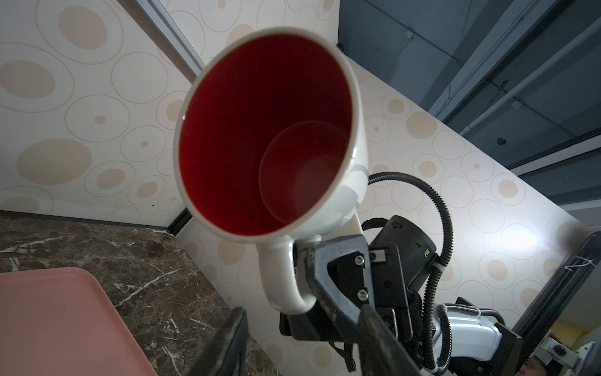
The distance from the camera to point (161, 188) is 0.691 m.
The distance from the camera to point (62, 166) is 0.453 m.
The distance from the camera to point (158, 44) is 0.441 m.
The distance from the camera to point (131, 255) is 0.548 m.
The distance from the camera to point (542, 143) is 2.623 m.
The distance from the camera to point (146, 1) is 0.358 m.
